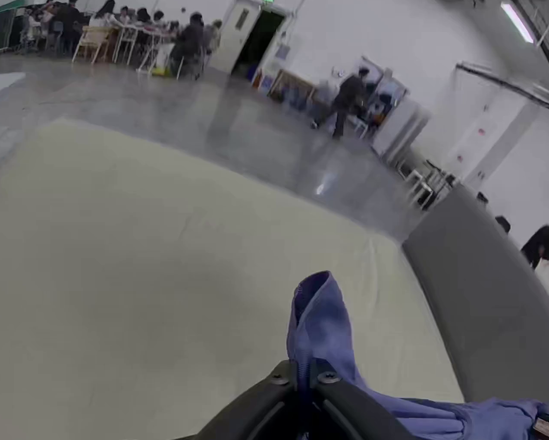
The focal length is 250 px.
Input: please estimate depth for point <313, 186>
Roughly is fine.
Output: Estimated at 2.7 meters.
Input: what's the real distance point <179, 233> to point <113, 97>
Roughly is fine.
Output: 2.8 meters
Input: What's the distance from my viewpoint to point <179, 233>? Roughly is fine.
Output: Close to 0.7 meters.
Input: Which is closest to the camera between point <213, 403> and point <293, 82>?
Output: It looks like point <213, 403> is nearer.
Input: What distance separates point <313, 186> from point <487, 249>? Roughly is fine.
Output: The distance is about 2.1 meters.
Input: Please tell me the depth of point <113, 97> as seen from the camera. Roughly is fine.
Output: Around 2.4 meters.
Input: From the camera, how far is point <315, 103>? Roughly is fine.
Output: The depth is 5.5 meters.
